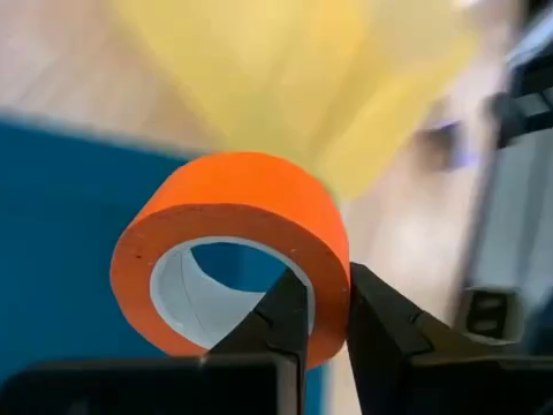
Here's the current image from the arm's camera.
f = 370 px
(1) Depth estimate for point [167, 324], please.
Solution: It's roughly 4.1 inches from the lens.
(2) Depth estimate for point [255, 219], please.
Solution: It's roughly 3.2 inches from the lens.
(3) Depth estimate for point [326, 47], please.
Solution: It's roughly 10.7 inches from the lens.
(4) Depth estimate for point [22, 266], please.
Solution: It's roughly 6.4 inches from the lens.
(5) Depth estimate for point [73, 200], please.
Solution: It's roughly 6.9 inches from the lens.
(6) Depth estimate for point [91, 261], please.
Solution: It's roughly 6.9 inches from the lens.
